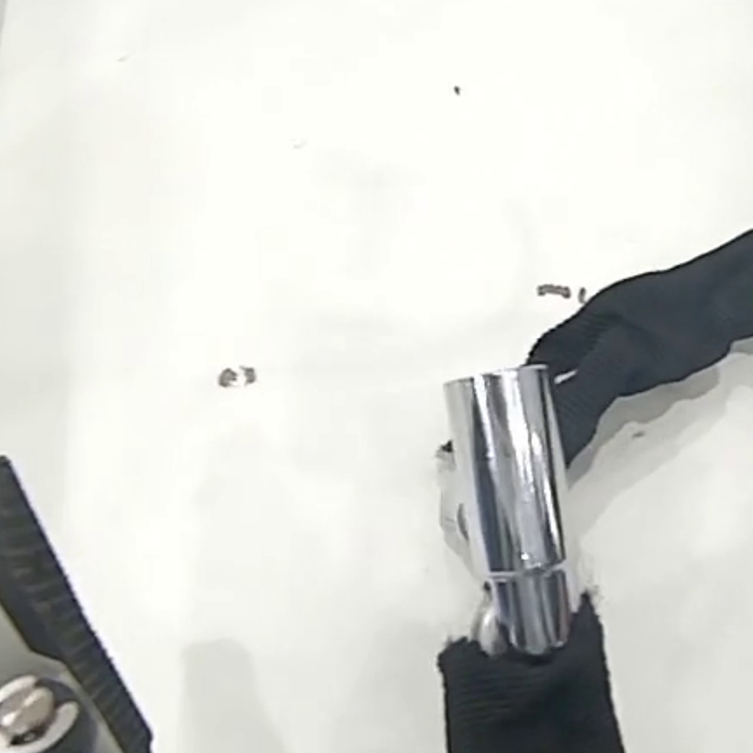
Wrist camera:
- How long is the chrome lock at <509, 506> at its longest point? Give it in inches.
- 1.8 inches
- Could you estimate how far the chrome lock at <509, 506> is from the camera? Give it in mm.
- 134 millimeters
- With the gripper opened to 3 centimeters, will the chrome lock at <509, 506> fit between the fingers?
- yes
